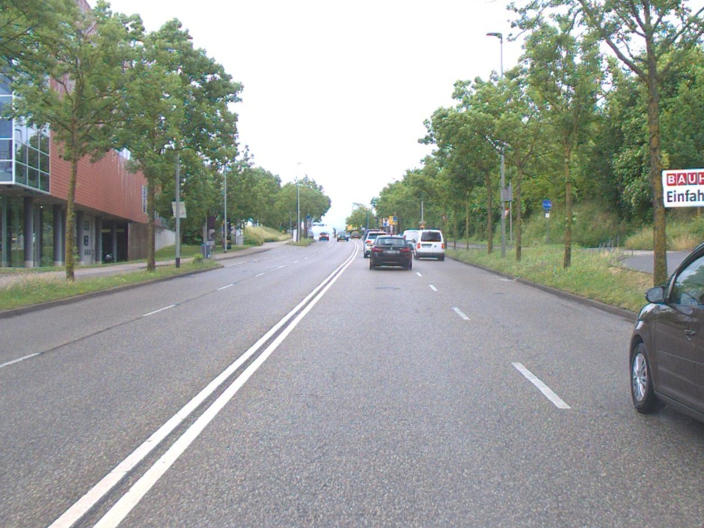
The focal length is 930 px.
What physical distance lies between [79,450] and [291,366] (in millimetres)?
4188

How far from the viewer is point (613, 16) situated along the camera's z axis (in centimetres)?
1819

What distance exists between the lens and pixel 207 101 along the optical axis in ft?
126

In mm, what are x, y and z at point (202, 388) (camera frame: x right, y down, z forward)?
(-1502, 1195, 9570)

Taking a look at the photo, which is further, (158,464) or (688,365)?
(688,365)

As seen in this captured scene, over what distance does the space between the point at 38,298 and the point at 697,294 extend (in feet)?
65.3

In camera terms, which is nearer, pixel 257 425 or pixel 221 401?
pixel 257 425

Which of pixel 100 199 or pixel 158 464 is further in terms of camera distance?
pixel 100 199

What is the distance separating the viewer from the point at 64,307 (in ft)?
75.4

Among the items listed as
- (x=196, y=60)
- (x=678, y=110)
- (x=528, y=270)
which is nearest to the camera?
(x=528, y=270)

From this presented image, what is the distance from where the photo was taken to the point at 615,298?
20144 mm

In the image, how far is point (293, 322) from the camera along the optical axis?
53.9 feet

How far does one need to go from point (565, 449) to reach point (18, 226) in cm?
5365

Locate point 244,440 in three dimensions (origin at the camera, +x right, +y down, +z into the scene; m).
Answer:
(-0.80, 1.25, 7.05)

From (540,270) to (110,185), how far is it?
5085 cm

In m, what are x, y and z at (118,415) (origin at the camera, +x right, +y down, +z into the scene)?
(-2.04, 1.26, 8.33)

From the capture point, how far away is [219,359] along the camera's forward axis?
11992 millimetres

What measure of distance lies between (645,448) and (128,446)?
3804mm

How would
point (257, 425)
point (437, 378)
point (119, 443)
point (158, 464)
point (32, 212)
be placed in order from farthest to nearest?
point (32, 212)
point (437, 378)
point (257, 425)
point (119, 443)
point (158, 464)

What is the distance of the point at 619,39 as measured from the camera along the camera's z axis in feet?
59.9

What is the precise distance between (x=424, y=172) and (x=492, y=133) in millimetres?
34758

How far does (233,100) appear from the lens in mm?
40008

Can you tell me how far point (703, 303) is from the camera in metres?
7.07
